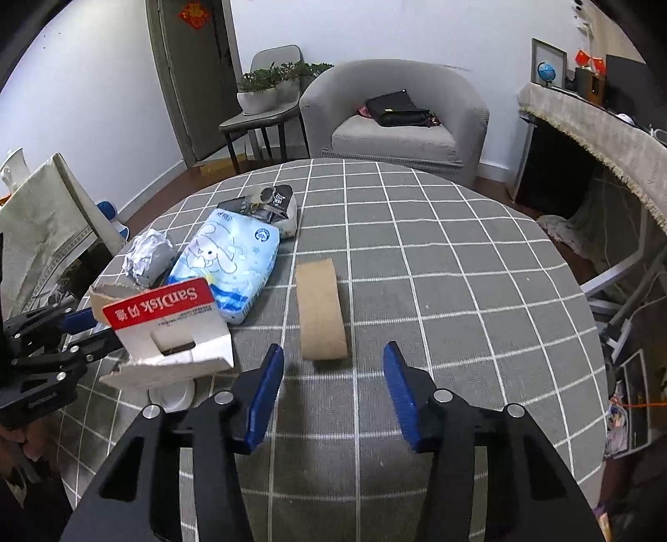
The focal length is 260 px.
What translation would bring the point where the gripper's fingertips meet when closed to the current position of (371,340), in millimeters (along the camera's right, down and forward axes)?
(21, -3, 12)

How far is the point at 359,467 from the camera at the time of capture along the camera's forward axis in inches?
3.78

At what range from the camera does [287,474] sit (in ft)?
0.313

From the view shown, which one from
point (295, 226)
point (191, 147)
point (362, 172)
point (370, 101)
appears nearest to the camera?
point (295, 226)

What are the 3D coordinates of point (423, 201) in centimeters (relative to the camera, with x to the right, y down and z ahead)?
(8.8, -7.8, 23.0)

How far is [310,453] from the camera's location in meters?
0.103

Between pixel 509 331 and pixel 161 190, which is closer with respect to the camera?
pixel 509 331

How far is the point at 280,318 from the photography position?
157 mm

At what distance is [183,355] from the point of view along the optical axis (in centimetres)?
13.4

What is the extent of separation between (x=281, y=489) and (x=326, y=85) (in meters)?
1.145

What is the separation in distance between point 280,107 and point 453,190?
4.236 ft

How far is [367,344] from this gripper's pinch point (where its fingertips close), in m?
0.021

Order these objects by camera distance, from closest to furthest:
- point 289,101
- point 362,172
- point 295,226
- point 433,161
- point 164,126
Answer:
point 295,226 < point 362,172 < point 433,161 < point 289,101 < point 164,126

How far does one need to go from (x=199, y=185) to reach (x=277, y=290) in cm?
186.6

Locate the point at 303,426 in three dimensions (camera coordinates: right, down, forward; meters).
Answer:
(-0.015, 0.072, 0.112)

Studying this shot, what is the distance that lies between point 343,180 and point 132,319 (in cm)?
24.1

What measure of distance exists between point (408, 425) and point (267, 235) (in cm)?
15.3

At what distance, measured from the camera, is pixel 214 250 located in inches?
6.26

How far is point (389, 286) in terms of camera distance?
16.6cm

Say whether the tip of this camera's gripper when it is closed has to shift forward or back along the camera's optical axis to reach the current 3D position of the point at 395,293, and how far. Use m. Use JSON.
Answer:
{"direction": "forward", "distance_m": 0.032}

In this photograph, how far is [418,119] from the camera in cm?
88.9

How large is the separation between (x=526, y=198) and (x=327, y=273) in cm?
146.9

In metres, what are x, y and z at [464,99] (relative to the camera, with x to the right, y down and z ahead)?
(0.482, -0.671, 0.674)

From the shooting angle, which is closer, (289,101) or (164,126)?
(289,101)

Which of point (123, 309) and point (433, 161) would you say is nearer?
point (123, 309)

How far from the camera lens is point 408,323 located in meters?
0.146

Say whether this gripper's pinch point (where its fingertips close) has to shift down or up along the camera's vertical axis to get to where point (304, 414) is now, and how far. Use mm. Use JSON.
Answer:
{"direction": "down", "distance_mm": 31}
